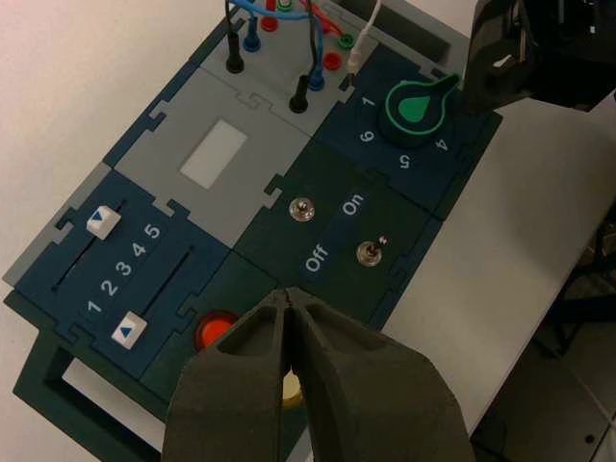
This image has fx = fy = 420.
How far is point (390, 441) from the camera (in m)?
0.069
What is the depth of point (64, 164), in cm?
38.0
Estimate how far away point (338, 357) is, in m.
0.086
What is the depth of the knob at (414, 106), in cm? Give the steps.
Physical span ~ 4.1 cm
Opposite edges: (387, 97), (444, 117)
Span in the image = sqrt((444 - 387)**2 + (117 - 97)**2) = 60 px
Distance = focal length * physical span / span in the image = 420 * 4.1 / 60 = 28.7 cm
